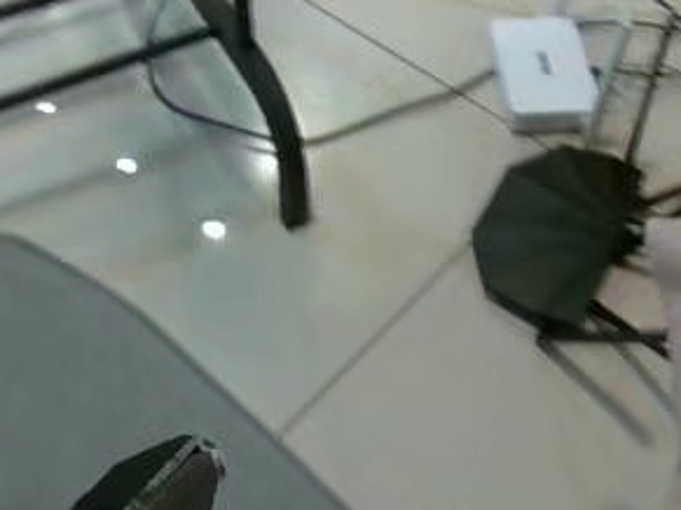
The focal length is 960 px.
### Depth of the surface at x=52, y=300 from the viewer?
I'd estimate 51.7 centimeters.

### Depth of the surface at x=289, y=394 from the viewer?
I'd estimate 86.2 centimeters.

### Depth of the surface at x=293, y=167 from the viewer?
I'd estimate 91.1 centimeters.

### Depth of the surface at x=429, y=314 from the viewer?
I'd estimate 90.6 centimeters.

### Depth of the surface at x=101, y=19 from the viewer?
I'd estimate 114.4 centimeters.

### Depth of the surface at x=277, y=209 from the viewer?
I'd estimate 98.3 centimeters.

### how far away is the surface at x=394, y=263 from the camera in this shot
The camera is 94.2 centimeters from the surface at x=394, y=263.

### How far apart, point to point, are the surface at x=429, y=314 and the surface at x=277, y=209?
About 19.3 centimeters apart.

